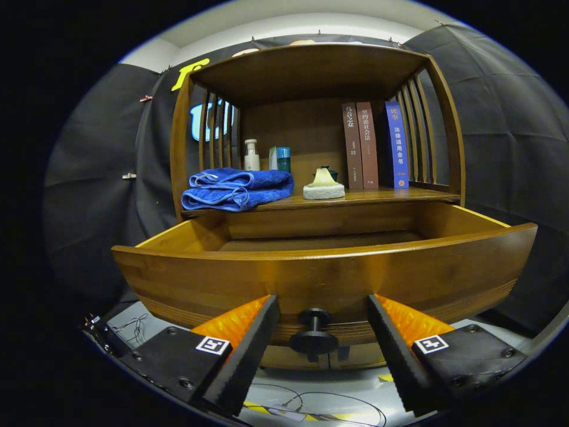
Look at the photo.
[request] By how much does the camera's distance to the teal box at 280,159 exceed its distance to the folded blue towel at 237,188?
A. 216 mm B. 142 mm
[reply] A
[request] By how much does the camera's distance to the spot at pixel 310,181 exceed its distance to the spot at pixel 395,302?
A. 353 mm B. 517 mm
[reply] B
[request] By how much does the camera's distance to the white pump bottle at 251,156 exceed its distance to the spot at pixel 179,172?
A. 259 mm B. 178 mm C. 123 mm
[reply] B
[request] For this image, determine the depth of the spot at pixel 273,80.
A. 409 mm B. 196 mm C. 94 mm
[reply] A
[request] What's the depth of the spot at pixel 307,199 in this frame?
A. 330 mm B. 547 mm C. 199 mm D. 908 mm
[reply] A
